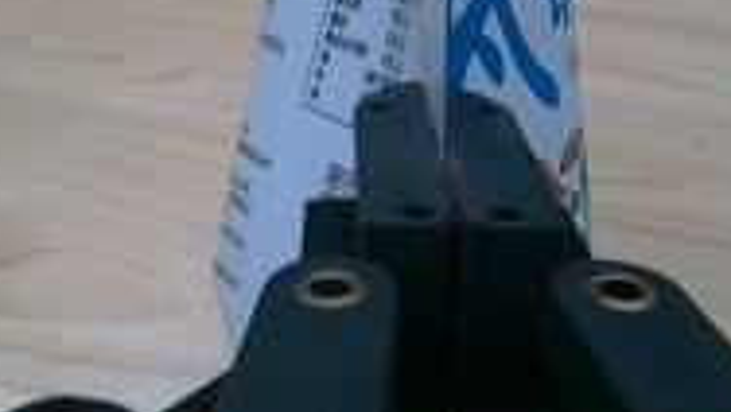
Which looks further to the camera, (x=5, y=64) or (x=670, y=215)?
(x=5, y=64)

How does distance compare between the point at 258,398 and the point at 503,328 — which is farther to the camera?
the point at 503,328

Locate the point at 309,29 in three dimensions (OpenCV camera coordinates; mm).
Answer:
(-9, -28, 130)

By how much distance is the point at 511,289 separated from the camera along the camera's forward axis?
8.1cm

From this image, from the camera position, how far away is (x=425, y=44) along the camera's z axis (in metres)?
0.11

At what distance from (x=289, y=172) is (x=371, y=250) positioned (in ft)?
0.20

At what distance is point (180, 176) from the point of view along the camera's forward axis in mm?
272

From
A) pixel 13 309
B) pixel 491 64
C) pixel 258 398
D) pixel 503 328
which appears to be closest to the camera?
pixel 258 398

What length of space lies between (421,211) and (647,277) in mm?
22

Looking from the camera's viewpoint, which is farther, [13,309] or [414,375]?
[13,309]

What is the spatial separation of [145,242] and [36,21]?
158 millimetres

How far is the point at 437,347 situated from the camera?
8.4 centimetres

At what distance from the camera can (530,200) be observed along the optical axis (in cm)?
8.4

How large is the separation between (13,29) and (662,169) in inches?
10.43

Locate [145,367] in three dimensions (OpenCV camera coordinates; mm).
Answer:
(-56, 41, 217)

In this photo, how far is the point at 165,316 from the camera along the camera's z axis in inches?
9.02

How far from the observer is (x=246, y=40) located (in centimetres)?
33.4

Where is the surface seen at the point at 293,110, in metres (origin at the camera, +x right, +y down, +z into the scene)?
(-0.012, -0.016, 0.137)

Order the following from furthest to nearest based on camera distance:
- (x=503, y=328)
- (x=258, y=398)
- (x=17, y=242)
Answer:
(x=17, y=242), (x=503, y=328), (x=258, y=398)

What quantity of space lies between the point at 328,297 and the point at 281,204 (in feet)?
0.23

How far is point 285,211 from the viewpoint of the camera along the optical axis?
14.4 centimetres

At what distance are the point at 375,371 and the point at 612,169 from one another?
0.708 feet

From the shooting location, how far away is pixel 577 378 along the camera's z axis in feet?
0.23
